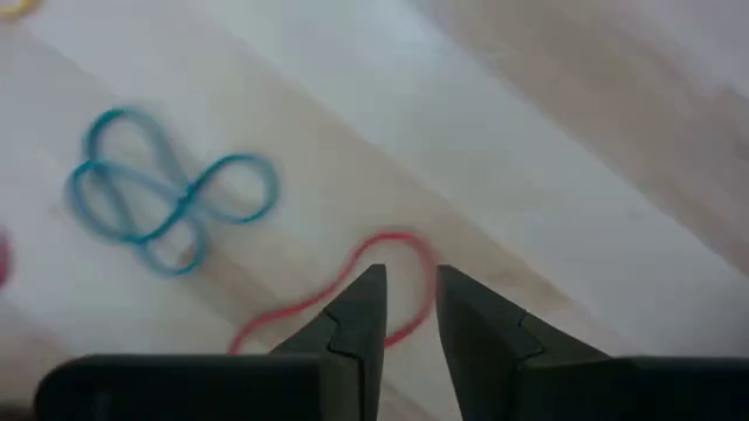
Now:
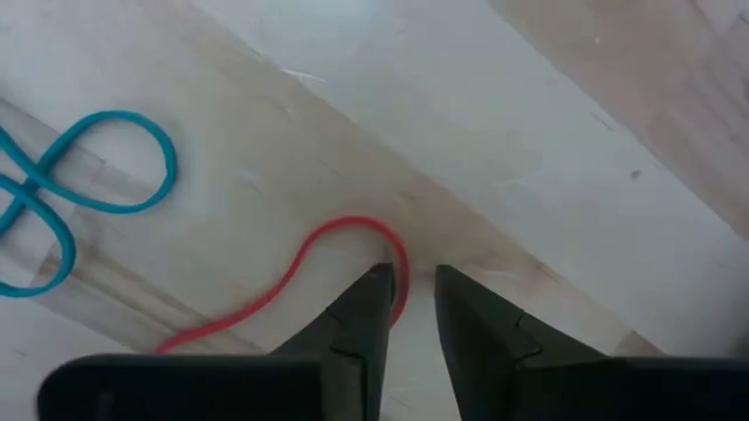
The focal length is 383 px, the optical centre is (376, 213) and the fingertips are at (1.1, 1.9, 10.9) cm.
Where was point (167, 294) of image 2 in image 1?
[262, 283]
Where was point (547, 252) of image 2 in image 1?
[552, 272]
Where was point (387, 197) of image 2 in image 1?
[419, 221]
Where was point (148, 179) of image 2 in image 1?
[256, 200]
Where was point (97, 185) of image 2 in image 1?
[225, 203]
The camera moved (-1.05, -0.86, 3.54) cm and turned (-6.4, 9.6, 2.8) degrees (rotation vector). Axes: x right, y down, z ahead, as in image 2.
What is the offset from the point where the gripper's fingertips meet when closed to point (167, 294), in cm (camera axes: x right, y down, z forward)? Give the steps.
In image 1: (262, 283)
Lens distortion: small
Without the rotation = (262, 283) rotated by (6.4, -9.6, -2.8) degrees = (193, 250)
Disparity in y = 250 − 294 = -44 px
Pixels from centre = 250 − 213 = 37 px
Depth = (focal length × move down − pixels from centre × move ahead) ÷ disparity = (383 × (-0.86) − 37 × 3.54) ÷ (-44) = (-329.38 − 130.98) ÷ (-44) = -460.36 ÷ (-44) = 10.5 cm
Right of the camera = (x − centre x) × depth ÷ focal length = (167 − 376) × 10.5 ÷ 383 = -5.7 cm
Down from the camera = (y − centre y) × depth ÷ focal length = (294 − 213) × 10.5 ÷ 383 = 2.2 cm
From the fingertips = (right, down, depth) − fingertips = (-5.7, 2.2, 10.5) − (1.1, 1.9, 10.9) = (-6.8, 0.3, -0.4) cm
Between the fingers? no
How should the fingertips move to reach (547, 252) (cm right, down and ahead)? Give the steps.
In image 1: (552, 272)
Lens distortion: small
Without the rotation = (552, 272) rotated by (6.4, -9.6, -2.8) degrees = (479, 220)
Disparity in x = 479 − 547 = -68 px
Pixels from centre = 479 − 376 = 103 px
Depth = (focal length × move right − pixels from centre × move ahead) ÷ disparity = (383 × (-1.05) − 103 × 3.54) ÷ (-68) = (-402.15 − 364.62) ÷ (-68) = -766.77 ÷ (-68) = 11.3 cm
Right of the camera = (x − centre x) × depth ÷ focal length = (547 − 376) × 11.3 ÷ 383 = 5.0 cm
Down from the camera = (y − centre y) × depth ÷ focal length = (252 − 213) × 11.3 ÷ 383 = 1.2 cm
From the fingertips = (right, down, depth) − fingertips = (5.0, 1.2, 11.3) − (1.1, 1.9, 10.9) = (3.9, -0.7, 0.4) cm
Between the fingers? maybe
